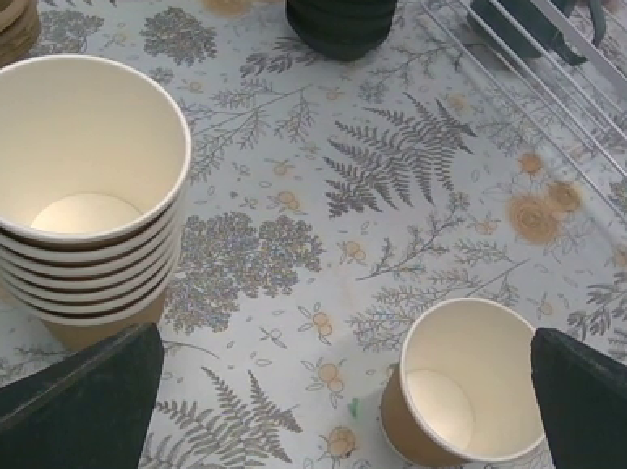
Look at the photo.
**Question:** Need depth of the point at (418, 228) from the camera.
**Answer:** I'd say 46.9 cm.

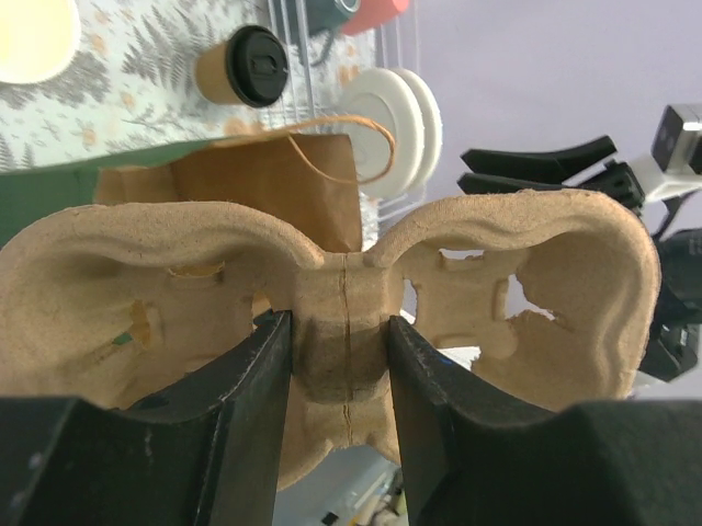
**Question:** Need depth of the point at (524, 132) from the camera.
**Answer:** I'd say 76.9 cm.

